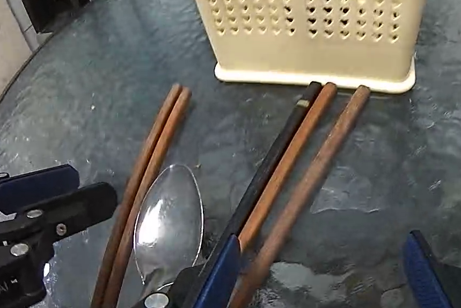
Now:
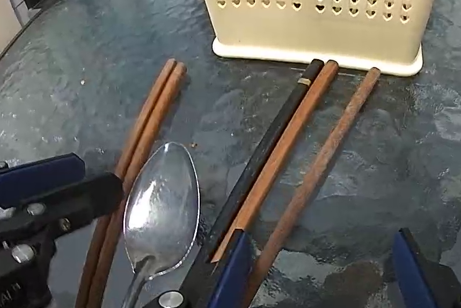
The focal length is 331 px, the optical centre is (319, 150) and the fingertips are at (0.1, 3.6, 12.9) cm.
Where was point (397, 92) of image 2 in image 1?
[390, 109]
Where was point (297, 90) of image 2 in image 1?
[296, 111]
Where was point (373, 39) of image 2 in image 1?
[366, 59]
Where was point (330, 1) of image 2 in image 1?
[322, 25]
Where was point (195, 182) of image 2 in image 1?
[198, 199]
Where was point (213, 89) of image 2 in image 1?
[216, 112]
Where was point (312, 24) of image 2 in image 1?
[307, 48]
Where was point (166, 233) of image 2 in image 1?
[173, 247]
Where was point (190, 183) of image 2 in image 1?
[194, 200]
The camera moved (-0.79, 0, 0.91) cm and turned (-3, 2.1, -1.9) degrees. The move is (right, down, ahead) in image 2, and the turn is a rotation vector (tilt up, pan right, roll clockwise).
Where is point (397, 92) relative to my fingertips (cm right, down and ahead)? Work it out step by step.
Same point in image 1: (390, 109)
Lens distortion: small
Without the rotation = (390, 109) rotated by (3, -2.1, 1.9) degrees = (380, 94)
Shift in x = 380 − 397 = -17 px
Pixels from centre = 380 − 319 = 61 px
Depth = (focal length × move right − pixels from centre × move ahead) / shift = (331 × (-0.79) − 61 × 0.91) / (-17) = (-261.49 − 55.51) / (-17) = -317 / (-17) = 18.6 cm
Right of the camera ≈ 4.5 cm
Down from the camera ≈ -3.4 cm
Offset = (right, down, depth) − fingertips = (4.5, -3.4, 18.6) − (0.1, 3.6, 12.9) = (4.4, -7.0, 5.7) cm
If I closed now, would that point be between the fingertips? no
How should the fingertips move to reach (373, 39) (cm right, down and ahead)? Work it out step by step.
Same point in image 1: (366, 59)
Lens distortion: too large to triangulate
Depth ≈ 17.5 cm
Right of the camera ≈ 3.0 cm
Down from the camera ≈ -6.2 cm
Offset = (right, down, depth) − fingertips = (3.0, -6.2, 17.5) − (0.1, 3.6, 12.9) = (2.9, -9.8, 4.6) cm
If I closed now, would that point be between the fingertips? no
